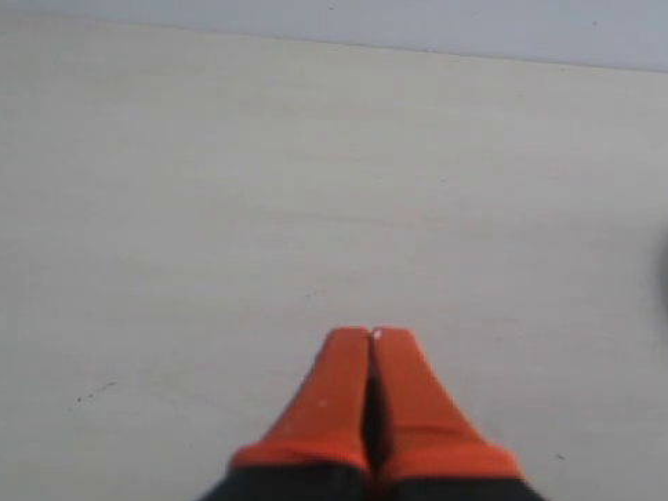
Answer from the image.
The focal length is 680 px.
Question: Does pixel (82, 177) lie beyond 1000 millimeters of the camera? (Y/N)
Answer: N

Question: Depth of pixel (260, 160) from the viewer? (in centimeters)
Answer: 48.4

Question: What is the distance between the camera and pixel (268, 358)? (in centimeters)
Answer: 34.7

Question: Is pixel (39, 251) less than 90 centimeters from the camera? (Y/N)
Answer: Y

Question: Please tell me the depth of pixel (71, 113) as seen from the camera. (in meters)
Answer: 0.517

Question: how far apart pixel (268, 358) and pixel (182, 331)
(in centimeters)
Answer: 4.7

